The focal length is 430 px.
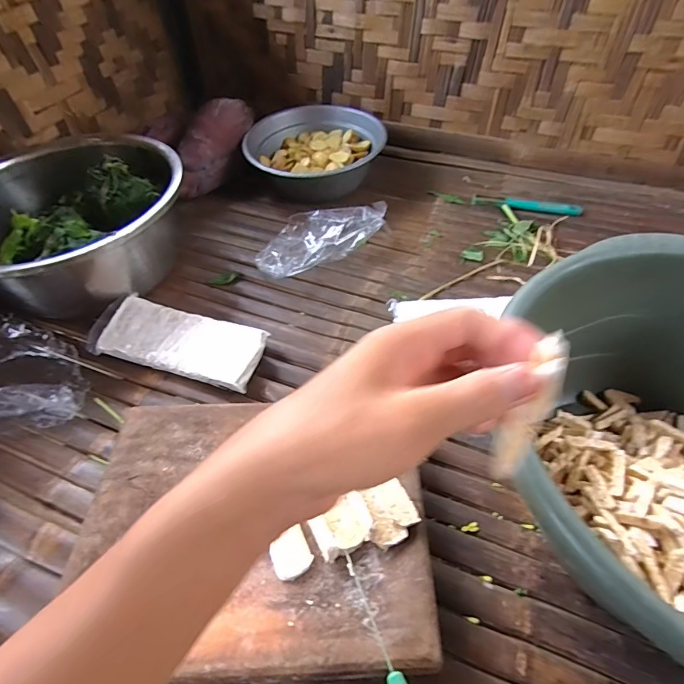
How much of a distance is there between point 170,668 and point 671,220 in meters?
0.827

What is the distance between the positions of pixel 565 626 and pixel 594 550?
154 millimetres

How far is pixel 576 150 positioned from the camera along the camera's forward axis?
72.6 centimetres

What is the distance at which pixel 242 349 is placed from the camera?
0.502 m

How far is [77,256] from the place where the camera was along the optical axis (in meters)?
0.468

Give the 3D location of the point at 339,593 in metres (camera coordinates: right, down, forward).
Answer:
(-0.002, 0.194, 0.330)

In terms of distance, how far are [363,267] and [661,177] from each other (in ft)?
1.713

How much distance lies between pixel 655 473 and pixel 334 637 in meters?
0.268

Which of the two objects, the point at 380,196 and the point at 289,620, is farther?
the point at 380,196

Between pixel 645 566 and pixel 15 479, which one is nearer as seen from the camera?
pixel 645 566

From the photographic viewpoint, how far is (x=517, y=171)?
771 millimetres

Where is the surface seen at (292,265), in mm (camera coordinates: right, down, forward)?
(-70, -108, 601)

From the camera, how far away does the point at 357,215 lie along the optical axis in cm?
62.5

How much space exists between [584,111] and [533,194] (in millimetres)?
140

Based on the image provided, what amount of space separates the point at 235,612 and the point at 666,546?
1.017ft

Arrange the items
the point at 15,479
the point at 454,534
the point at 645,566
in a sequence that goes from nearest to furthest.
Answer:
1. the point at 645,566
2. the point at 454,534
3. the point at 15,479

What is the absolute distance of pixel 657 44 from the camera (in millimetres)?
601

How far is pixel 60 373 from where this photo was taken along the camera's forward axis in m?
0.521

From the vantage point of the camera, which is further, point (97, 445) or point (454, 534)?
point (97, 445)

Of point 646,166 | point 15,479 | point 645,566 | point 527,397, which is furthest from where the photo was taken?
point 646,166

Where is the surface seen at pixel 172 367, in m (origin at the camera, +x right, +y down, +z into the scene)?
(-0.195, 0.029, 0.493)

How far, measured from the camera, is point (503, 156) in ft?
2.522

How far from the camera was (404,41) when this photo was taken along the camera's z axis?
0.715 m
